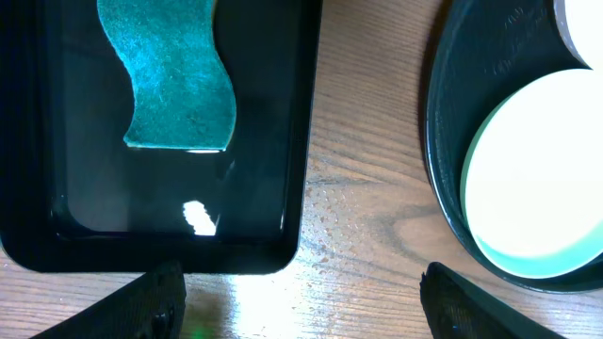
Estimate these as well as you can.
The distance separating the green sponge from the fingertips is 17.7 cm.
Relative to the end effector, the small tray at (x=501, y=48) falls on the right.
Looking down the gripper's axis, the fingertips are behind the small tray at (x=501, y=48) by 20.1 cm.
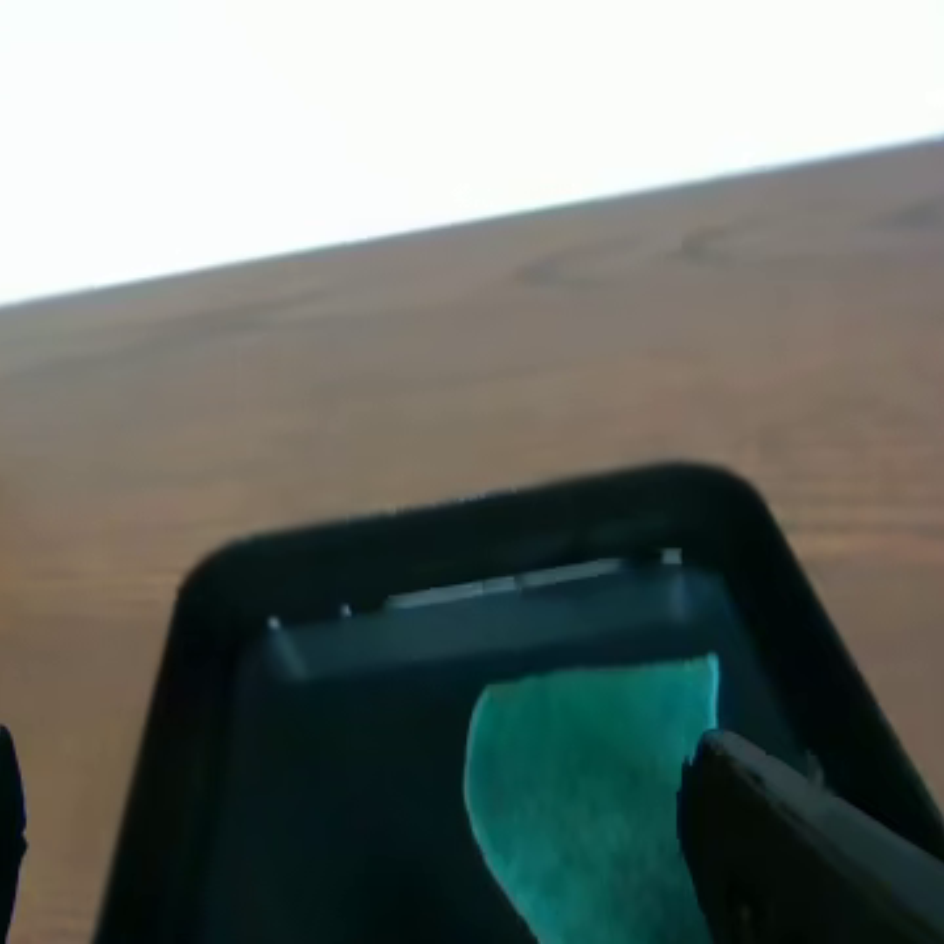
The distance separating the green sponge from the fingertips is 14.0 cm.
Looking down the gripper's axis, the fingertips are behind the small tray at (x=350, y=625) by 18.0 cm.
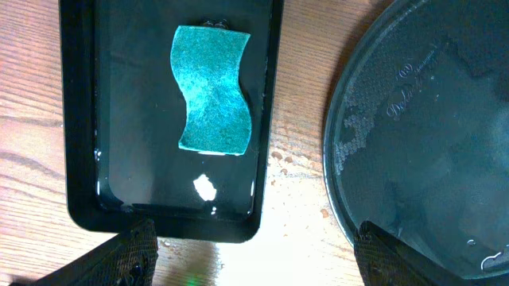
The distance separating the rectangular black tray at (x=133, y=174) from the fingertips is 22.6 cm.
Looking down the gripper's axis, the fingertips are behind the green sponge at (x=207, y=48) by 17.2 cm.
